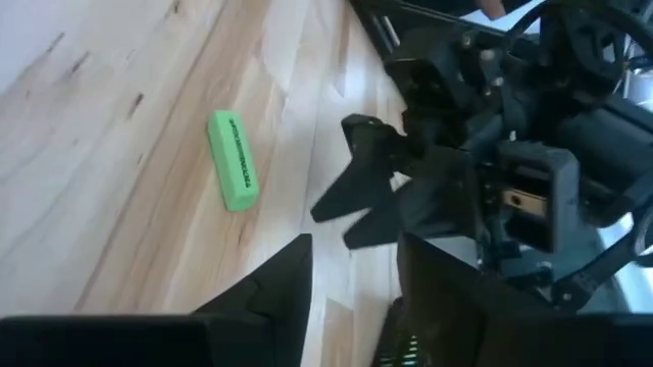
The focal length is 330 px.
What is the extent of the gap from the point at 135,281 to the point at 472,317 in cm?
13.3

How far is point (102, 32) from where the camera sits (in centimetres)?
15.0

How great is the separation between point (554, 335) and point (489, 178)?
0.484 feet

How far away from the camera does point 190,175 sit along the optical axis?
174mm

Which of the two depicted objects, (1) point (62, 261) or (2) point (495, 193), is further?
(2) point (495, 193)

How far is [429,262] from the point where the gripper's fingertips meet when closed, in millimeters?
31

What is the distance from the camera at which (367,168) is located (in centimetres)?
23.1

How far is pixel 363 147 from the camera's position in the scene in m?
0.237

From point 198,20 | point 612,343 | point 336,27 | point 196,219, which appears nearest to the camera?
point 612,343

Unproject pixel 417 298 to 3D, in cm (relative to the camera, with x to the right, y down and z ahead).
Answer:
(2.4, 3.0, 8.8)

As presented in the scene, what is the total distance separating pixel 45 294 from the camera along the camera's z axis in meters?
0.112

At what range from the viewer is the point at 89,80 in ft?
0.461

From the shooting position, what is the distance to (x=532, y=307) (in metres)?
0.060

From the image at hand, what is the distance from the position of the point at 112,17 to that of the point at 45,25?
0.032 m

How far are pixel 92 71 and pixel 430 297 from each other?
16.1 centimetres

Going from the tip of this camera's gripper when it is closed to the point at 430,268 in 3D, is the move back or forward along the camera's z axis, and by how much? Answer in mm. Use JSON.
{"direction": "back", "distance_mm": 29}

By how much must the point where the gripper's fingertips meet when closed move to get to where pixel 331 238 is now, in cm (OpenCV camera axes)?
(-0.8, 2.4, 17.1)

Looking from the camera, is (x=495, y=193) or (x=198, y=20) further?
(x=198, y=20)

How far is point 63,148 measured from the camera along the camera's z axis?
0.127 meters

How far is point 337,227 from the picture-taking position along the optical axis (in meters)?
0.293

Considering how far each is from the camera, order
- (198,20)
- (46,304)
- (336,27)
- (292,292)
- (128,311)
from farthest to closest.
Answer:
(336,27)
(198,20)
(128,311)
(46,304)
(292,292)

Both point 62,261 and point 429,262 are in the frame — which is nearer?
point 429,262

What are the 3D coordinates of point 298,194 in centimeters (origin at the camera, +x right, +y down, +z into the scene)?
(-2.3, 0.5, 25.3)

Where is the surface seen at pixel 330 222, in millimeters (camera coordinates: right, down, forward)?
(1, 31, 284)

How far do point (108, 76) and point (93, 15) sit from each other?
2.9 cm

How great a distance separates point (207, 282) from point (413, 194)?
0.119 metres

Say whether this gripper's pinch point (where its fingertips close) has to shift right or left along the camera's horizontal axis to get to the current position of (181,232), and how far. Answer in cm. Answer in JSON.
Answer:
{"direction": "left", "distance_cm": 8.2}
